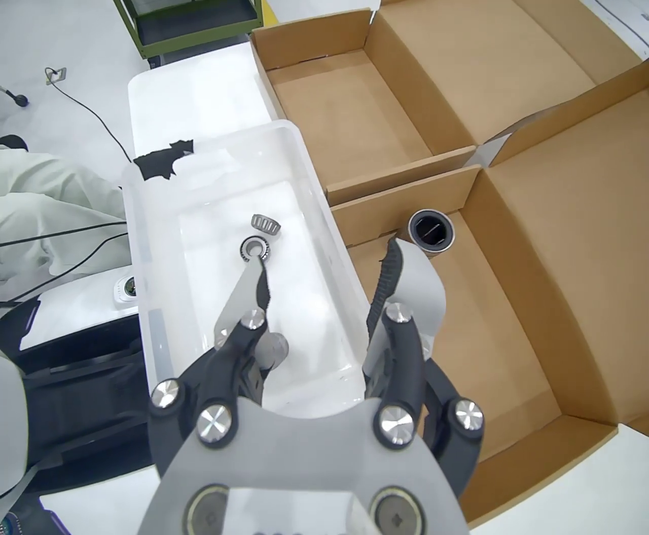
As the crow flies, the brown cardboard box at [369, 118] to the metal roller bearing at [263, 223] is 252 mm.
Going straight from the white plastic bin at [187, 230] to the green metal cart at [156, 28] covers 1564 mm.
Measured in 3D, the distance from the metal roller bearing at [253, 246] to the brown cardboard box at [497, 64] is 422 mm.
